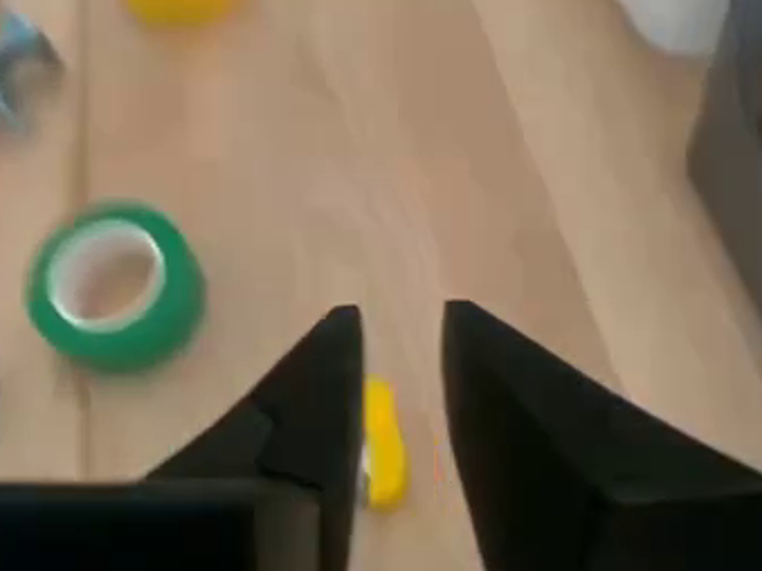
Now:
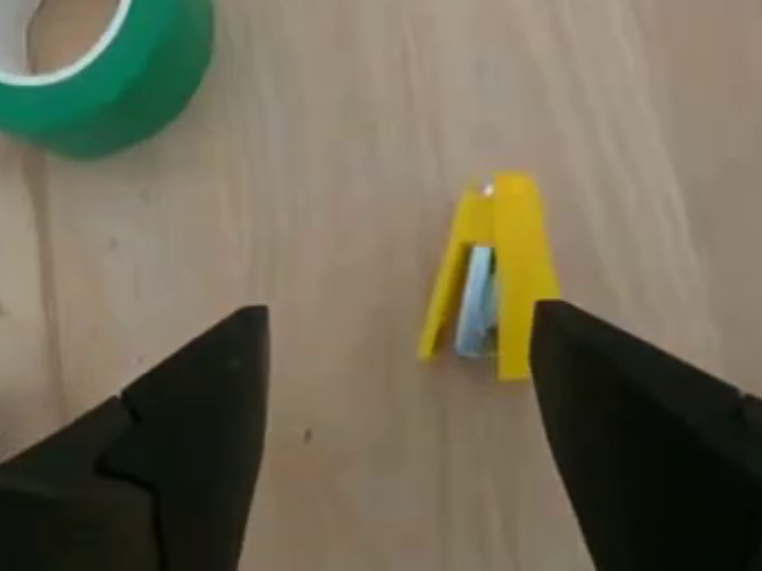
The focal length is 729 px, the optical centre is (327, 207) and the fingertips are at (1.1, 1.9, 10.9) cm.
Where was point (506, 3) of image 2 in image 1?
[381, 286]
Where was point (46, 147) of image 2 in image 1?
[95, 367]
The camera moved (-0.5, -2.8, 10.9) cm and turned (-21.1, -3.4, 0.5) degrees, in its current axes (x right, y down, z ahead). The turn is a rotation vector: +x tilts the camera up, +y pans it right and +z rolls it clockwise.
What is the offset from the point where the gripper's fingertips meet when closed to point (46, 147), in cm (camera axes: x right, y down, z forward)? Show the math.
Same point in image 1: (95, 367)
Lens distortion: small
Corrected for the turn = (95, 367) rotated by (21.1, 3.4, -0.5) degrees = (145, 96)
Shift in x = 145 - 46 = 99 px
Pixels from centre = 145 - 327 = -182 px
Depth = (focal length * move right - pixels from centre * move ahead) / shift = (729 * (-0.5) - (-182) * 10.9) / 99 = (-364.5 - (-1983.8)) / 99 = 1619.3 / 99 = 16.4 cm
Right of the camera = (x - centre x) * depth / focal length = (46 - 327) * 16.4 / 729 = -6.3 cm
Down from the camera = (y - centre y) * depth / focal length = (147 - 207) * 16.4 / 729 = -1.3 cm
Offset = (right, down, depth) - fingertips = (-6.3, -1.3, 16.4) - (1.1, 1.9, 10.9) = (-7.4, -3.2, 5.5) cm
Between the fingers? no
